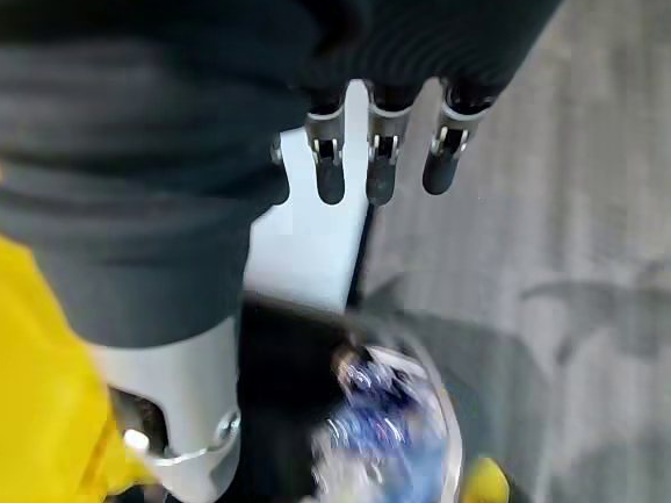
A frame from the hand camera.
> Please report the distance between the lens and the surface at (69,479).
32 centimetres
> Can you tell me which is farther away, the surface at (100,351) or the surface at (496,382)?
the surface at (496,382)
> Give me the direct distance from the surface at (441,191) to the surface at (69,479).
41 centimetres
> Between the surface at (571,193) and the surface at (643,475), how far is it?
43 centimetres
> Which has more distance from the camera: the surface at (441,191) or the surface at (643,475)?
the surface at (643,475)
